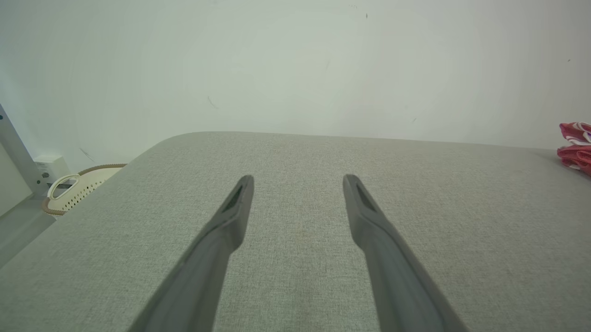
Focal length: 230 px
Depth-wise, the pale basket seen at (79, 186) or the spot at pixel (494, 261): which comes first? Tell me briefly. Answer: The closer one is the spot at pixel (494, 261).
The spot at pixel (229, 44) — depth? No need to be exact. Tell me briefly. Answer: I'd estimate 55 cm.
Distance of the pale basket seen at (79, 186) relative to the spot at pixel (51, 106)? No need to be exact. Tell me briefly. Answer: Around 26 cm, point to point.
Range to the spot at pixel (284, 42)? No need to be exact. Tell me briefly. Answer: 54 cm.
